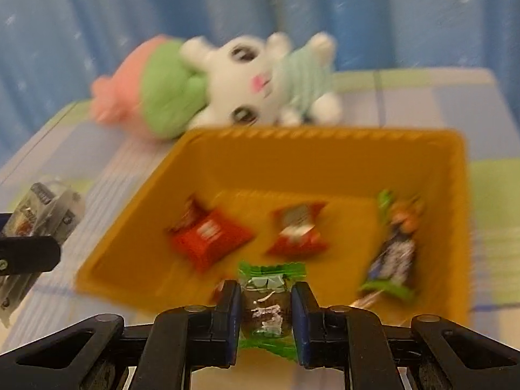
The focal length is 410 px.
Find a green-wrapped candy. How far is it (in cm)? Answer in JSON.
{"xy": [269, 295], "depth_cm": 13.2}
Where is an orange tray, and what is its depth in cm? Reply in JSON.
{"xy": [455, 155], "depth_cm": 29.4}
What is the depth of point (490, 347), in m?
0.072
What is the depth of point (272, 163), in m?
0.393
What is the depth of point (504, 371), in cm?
6.0
